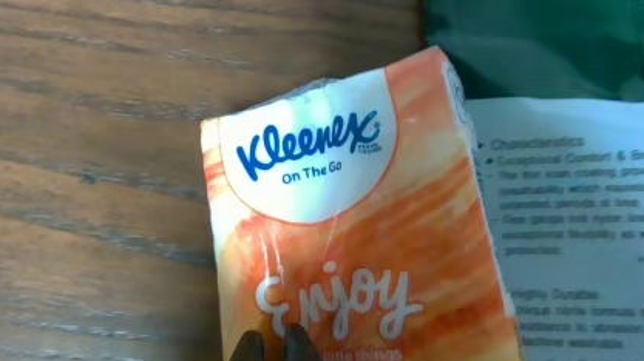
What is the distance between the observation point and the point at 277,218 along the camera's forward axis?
10.0 centimetres

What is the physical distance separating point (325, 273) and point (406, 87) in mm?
38

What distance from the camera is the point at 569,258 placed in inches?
4.68

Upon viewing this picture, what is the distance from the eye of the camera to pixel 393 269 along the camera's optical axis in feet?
0.30

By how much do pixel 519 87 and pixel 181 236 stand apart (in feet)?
0.30

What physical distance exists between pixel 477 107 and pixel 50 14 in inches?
4.48

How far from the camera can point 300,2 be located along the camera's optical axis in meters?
0.14

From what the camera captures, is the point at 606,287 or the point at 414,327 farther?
the point at 606,287

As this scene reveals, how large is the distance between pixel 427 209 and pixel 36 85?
4.00 inches

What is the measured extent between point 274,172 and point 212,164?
0.047 ft

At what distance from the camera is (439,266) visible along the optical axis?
0.09 meters

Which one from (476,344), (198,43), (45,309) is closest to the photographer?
(476,344)

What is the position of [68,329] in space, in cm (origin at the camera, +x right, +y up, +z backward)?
(-5.9, -3.5, -11.1)

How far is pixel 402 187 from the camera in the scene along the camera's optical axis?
0.308 ft

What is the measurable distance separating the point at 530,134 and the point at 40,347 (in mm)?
126

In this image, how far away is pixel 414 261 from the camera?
91mm

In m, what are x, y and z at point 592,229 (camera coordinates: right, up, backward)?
(0.061, -0.011, -0.121)

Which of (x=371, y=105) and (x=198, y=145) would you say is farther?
(x=198, y=145)

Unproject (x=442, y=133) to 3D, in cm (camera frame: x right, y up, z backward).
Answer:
(2.1, 0.8, -9.3)

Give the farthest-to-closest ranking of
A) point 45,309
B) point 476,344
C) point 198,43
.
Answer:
point 198,43 > point 45,309 > point 476,344

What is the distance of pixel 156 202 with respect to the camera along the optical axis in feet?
0.39

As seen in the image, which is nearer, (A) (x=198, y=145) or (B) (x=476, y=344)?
(B) (x=476, y=344)

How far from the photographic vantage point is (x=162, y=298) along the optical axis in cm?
11.5
